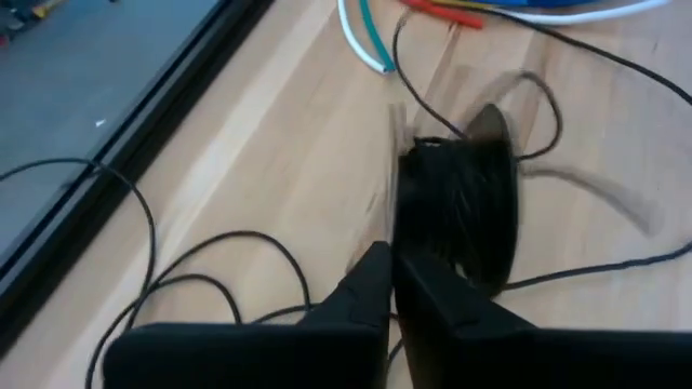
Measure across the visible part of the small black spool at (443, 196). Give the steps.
True span: about 4.0 cm
Edges: (397, 193), (518, 202)
Span in the image = sqrt((518 - 397)^2 + (202 - 193)^2) = 121 px
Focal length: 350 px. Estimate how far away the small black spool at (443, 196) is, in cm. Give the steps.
Depth = focal length * true span / span in the image = 350 * 4.0 / 121 = 11.6 cm
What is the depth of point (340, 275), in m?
0.155
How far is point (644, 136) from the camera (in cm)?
15.9
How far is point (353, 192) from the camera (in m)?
0.173
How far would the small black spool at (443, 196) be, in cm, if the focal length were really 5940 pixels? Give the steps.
Depth = focal length * true span / span in the image = 5940 * 4.0 / 121 = 196.4 cm
